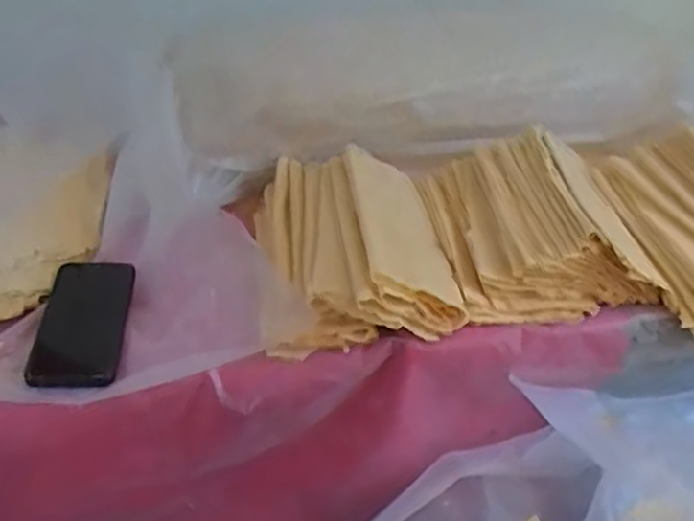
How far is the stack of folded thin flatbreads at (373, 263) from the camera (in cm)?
73.5
